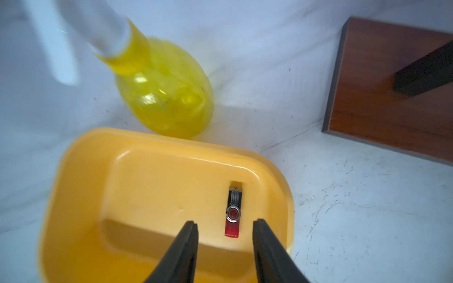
the red swivel usb flash drive @ 233,212 L-R distance from jaws (cm; count right as positive): +1.1
the red swivel usb flash drive @ 233,212 offset from fingertips along pointing direction (cm): 7.5
